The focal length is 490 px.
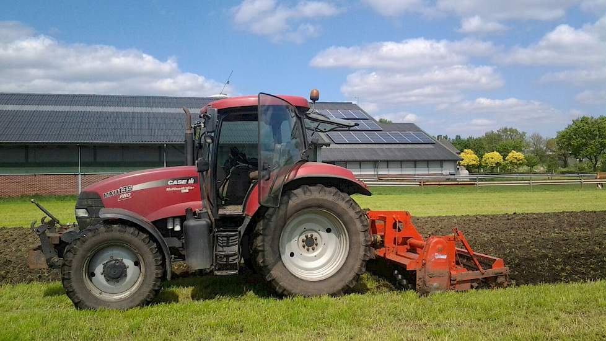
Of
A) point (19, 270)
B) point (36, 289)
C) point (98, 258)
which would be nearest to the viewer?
point (98, 258)

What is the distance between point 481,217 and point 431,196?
10742 millimetres

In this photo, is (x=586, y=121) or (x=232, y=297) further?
(x=586, y=121)

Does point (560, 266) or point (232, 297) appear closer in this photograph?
point (232, 297)

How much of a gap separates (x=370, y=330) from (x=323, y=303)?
2.83 feet

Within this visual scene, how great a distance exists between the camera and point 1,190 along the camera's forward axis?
2636 centimetres

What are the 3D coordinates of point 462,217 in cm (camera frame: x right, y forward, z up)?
(442, 1360, -131)

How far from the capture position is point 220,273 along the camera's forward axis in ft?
17.5

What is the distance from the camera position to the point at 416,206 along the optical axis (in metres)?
18.7

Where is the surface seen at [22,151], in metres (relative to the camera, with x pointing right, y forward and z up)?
(-15.41, 27.00, 1.04)

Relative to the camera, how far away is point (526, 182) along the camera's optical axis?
30406 millimetres

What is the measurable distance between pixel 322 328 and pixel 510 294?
90.5 inches

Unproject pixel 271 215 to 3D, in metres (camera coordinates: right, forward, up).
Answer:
(-0.35, 5.43, -0.50)

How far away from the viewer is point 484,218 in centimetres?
1345

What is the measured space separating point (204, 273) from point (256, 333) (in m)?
2.80

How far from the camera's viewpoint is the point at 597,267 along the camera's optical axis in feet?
22.5

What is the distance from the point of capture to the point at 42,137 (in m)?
27.0

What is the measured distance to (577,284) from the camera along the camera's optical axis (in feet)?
19.0

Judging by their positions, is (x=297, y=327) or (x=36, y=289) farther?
(x=36, y=289)

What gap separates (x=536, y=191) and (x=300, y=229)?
26101 mm

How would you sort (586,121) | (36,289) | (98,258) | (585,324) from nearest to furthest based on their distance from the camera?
(585,324)
(98,258)
(36,289)
(586,121)

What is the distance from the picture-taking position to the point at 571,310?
15.8 ft

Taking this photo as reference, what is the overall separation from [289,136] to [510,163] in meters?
69.8
